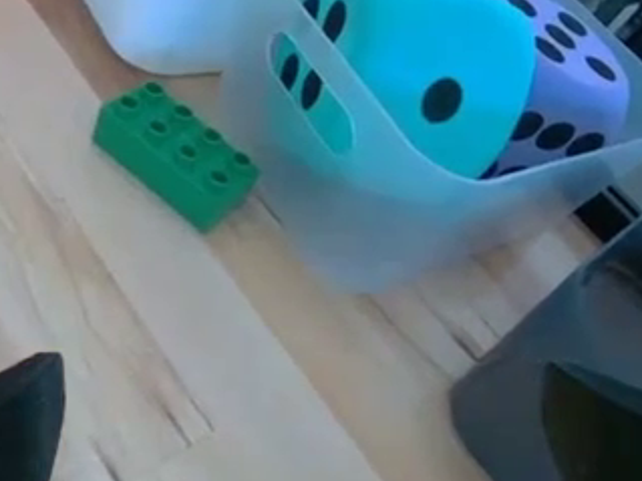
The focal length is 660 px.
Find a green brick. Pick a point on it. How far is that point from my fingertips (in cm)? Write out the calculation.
Where the fingertips would meet: at (307, 383), depth ≈ 10.9 cm
Green brick: at (174, 151), depth ≈ 26.3 cm
Ahead = object depth - fingertip depth = 26.3 - 10.9 = 15.4 cm
Right of the fingertips ≈ -3.9 cm
Down from the fingertips ≈ -6.7 cm
Total distance = sqrt(ahead^2 + right^2 + down^2) = sqrt(15.4^2 + (-3.9)^2 + (-6.7)^2) = 17.2 cm
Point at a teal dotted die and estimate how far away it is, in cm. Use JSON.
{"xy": [433, 41], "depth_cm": 23.5}
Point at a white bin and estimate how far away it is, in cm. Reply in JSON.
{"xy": [385, 216], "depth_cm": 24.3}
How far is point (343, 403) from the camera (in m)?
0.246
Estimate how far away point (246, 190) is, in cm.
27.4
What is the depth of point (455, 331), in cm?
29.0
